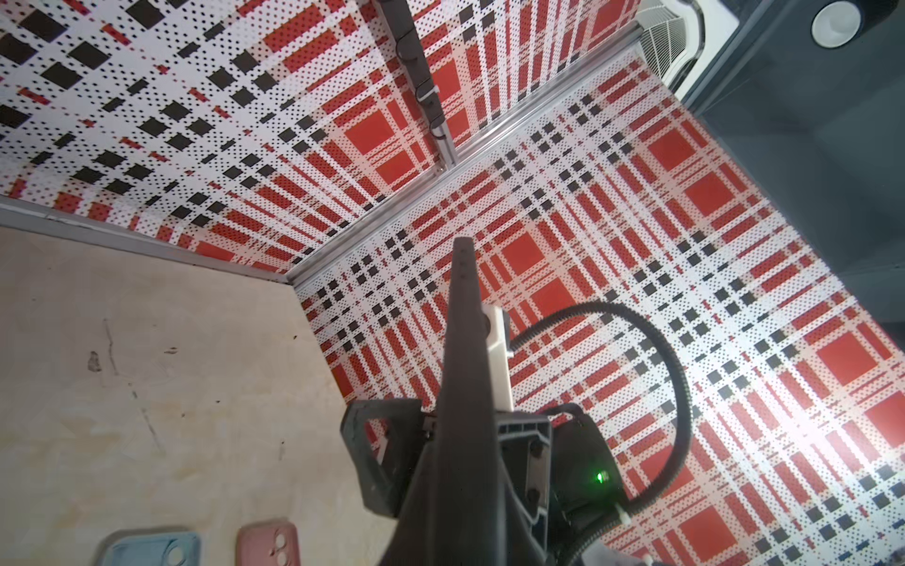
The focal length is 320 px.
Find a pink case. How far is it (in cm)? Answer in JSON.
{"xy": [256, 541], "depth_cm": 35.7}
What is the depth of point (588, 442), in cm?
25.1
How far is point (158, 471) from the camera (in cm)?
31.7
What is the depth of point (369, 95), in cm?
48.8
